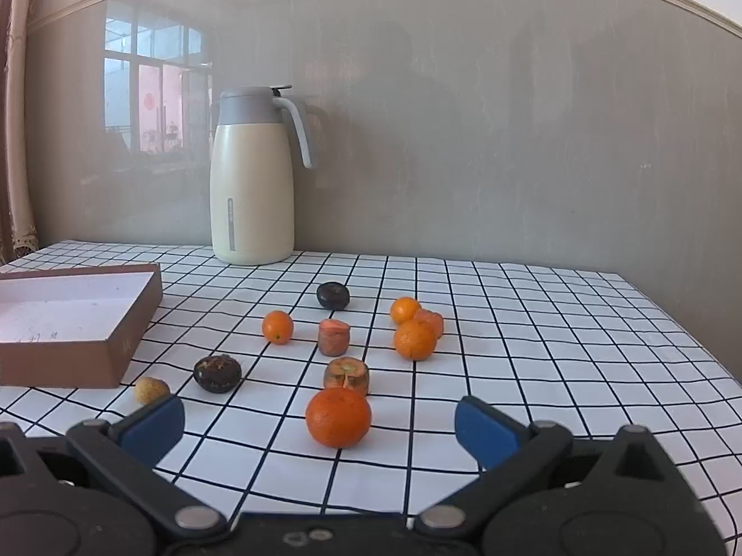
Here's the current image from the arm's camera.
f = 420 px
The estimated depth of the empty brown box from the camera is 42.8 cm.
The breadth of the cream thermos jug is about 12.8 cm.
Of the dark fruit and the cream thermos jug, nearest the camera position is the dark fruit.
The big orange has a depth from the camera of 25.5 cm.
